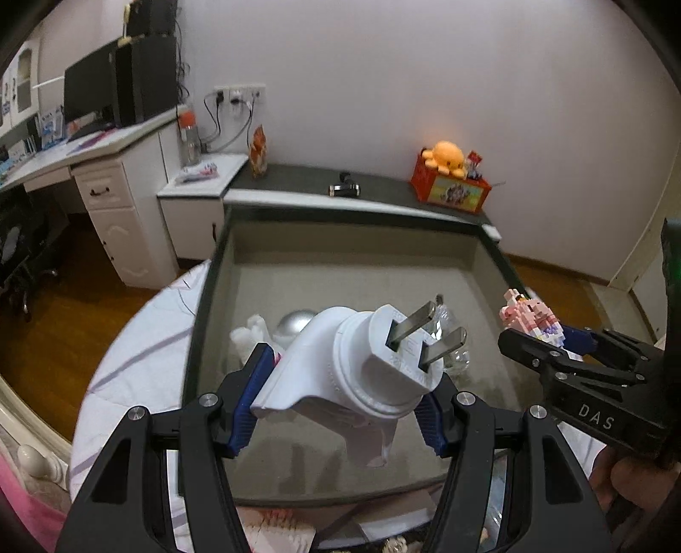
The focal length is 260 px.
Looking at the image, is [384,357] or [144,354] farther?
[144,354]

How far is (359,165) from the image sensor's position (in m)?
1.156

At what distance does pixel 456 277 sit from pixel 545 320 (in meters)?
0.145

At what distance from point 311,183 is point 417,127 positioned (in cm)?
55.9

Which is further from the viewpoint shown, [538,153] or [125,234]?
[538,153]

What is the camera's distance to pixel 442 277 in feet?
0.909

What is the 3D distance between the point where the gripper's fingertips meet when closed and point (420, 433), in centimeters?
10.3

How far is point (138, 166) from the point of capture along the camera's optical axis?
26.33 inches

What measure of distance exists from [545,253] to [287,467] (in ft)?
7.014

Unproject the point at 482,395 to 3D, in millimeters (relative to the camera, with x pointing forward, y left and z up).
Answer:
(184, -127, -98)

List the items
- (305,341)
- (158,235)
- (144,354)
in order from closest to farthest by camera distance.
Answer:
(305,341) → (144,354) → (158,235)

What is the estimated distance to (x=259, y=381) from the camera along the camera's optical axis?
0.090m

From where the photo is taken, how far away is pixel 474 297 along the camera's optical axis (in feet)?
0.864

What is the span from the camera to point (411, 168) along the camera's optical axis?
3.783 ft

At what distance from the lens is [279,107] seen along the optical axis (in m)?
0.944

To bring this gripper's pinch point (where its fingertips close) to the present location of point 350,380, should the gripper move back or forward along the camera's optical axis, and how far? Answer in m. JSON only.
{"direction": "back", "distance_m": 0.057}

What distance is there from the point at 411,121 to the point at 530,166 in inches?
29.74

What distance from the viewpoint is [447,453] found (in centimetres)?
6.2

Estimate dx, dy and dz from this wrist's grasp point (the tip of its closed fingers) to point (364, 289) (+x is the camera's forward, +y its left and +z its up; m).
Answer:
(0.120, -0.029, 0.027)

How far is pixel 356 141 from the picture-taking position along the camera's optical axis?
3.497 ft

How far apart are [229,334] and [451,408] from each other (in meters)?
0.172

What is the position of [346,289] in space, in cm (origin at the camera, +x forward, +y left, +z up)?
(24.7, -1.1, -0.8)

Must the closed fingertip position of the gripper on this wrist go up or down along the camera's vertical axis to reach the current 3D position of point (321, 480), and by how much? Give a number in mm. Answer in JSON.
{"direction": "down", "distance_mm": 93}

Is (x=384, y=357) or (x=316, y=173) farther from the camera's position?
(x=316, y=173)

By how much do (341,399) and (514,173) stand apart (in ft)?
5.123

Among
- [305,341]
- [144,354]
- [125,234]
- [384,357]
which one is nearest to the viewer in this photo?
[384,357]

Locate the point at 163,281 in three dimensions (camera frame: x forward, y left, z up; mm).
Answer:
(997, 766, -5)
